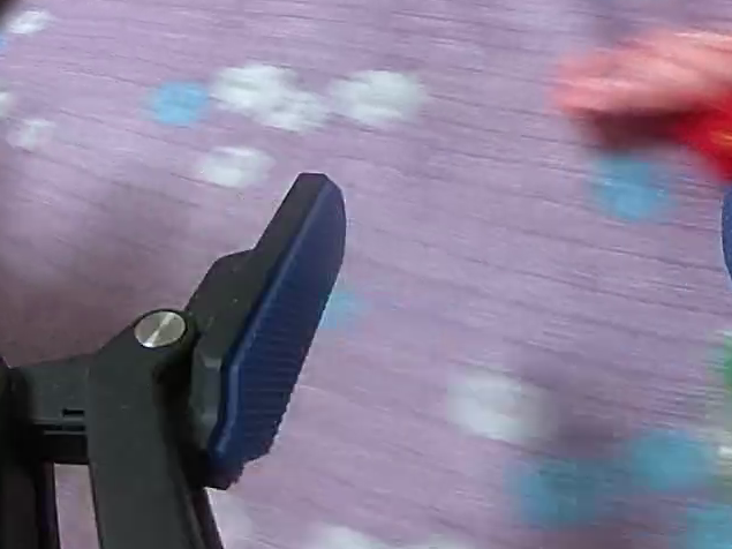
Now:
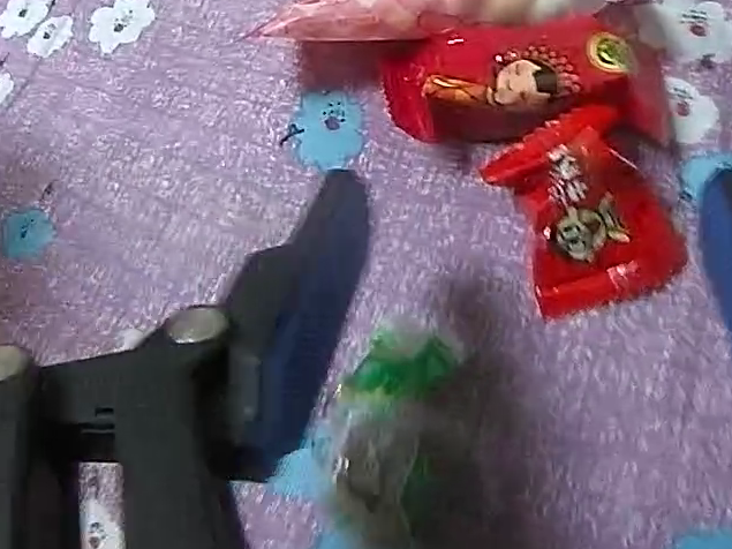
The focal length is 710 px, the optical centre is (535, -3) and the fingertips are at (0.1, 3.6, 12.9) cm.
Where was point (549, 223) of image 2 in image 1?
out of view
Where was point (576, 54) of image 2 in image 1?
out of view
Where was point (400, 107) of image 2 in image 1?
[699, 164]
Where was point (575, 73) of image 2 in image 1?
out of view
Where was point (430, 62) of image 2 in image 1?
[724, 125]
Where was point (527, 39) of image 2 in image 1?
out of view
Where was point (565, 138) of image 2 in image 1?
out of view
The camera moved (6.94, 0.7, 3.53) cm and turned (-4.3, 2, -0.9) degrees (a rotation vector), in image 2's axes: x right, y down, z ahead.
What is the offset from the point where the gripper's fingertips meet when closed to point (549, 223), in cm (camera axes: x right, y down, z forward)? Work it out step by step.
Match in image 1: out of view, so can't triangulate
Depth ≈ 13.5 cm
Right of the camera = (x − centre x) × depth / focal length = (549 − 535) × 13.5 / 710 = 0.3 cm
Down from the camera = (y − centre y) × depth / focal length = (223 − (-3)) × 13.5 / 710 = 4.3 cm
Offset = (right, down, depth) − fingertips = (0.3, 4.3, 13.5) − (0.1, 3.6, 12.9) = (0.2, 0.7, 0.6) cm
Between the fingers? yes
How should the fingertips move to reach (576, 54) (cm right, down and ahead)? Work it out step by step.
Match in image 1: out of view, so can't triangulate
Depth ≈ 15.4 cm
Right of the camera = (x − centre x) × depth / focal length = (576 − 535) × 15.4 / 710 = 0.9 cm
Down from the camera = (y − centre y) × depth / focal length = (54 − (-3)) × 15.4 / 710 = 1.2 cm
Offset = (right, down, depth) − fingertips = (0.9, 1.2, 15.4) − (0.1, 3.6, 12.9) = (0.8, -2.4, 2.5) cm
Between the fingers? no
